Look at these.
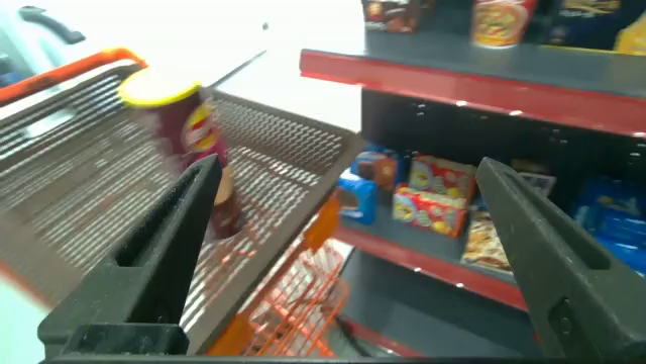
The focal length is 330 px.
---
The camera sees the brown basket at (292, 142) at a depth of 21 inches.
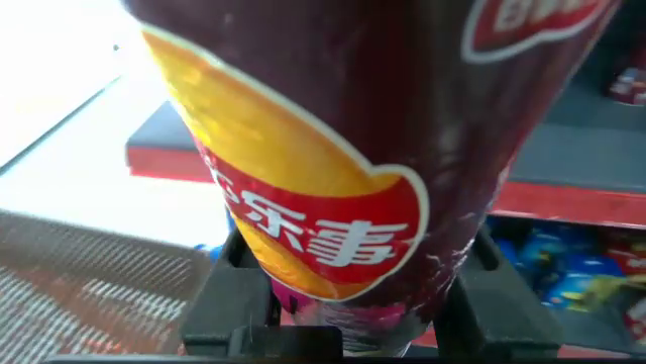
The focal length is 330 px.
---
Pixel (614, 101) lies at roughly 21 inches from the camera.
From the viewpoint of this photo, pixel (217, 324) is 3 inches away.
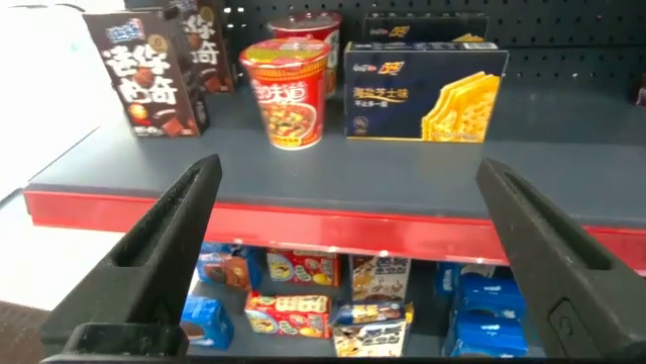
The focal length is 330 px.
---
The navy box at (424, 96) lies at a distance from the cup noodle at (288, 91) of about 6 inches.
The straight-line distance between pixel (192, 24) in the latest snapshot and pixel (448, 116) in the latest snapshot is 15 inches.
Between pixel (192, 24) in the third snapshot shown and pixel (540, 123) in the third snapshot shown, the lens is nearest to pixel (540, 123) in the third snapshot shown.
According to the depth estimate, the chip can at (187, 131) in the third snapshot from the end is 13 inches from the camera.
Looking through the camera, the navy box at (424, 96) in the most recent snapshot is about 14 inches away.
